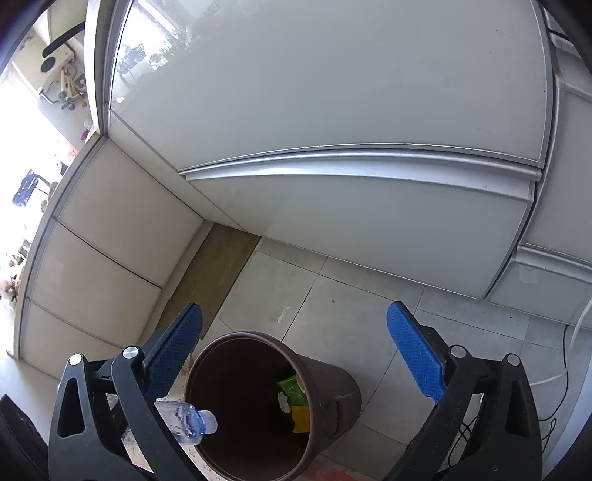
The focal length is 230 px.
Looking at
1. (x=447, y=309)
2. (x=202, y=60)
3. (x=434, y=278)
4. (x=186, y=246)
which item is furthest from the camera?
(x=186, y=246)

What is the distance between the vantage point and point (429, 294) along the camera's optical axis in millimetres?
448

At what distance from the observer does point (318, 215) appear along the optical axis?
0.374 m

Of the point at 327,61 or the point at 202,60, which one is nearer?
the point at 327,61

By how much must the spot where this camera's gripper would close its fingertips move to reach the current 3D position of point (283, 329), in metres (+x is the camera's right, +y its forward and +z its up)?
(-0.035, 0.480, -0.211)

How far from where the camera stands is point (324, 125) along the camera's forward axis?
19.0 centimetres

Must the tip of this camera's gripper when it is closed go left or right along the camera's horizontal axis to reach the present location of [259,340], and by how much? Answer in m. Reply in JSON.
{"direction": "left", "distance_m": 0.051}

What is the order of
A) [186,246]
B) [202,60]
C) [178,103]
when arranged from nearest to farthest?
[202,60]
[178,103]
[186,246]

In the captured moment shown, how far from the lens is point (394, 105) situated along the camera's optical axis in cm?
13.3

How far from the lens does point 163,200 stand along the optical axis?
879mm

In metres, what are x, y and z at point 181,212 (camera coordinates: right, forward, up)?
(-0.529, 0.957, 0.132)

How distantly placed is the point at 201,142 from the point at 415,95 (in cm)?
33.7

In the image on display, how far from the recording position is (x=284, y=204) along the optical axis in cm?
40.7

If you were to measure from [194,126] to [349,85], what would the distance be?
0.266 m

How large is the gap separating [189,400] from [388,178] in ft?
1.465

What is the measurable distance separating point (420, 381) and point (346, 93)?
18.7 centimetres

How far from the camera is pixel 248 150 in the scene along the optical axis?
0.968ft

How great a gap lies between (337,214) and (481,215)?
20.8 cm

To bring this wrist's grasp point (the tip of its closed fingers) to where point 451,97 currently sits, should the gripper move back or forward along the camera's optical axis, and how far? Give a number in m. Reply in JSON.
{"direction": "back", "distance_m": 0.030}

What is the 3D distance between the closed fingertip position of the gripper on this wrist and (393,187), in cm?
16.0

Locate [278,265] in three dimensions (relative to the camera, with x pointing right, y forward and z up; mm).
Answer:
(-58, 750, -78)

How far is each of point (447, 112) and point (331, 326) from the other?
52.5 cm

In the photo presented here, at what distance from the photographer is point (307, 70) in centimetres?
14.2

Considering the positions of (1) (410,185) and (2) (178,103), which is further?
(2) (178,103)

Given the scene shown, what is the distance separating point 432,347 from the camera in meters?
0.066

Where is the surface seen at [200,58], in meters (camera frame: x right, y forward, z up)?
(-0.098, 0.163, 0.189)

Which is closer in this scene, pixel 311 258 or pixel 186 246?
pixel 311 258
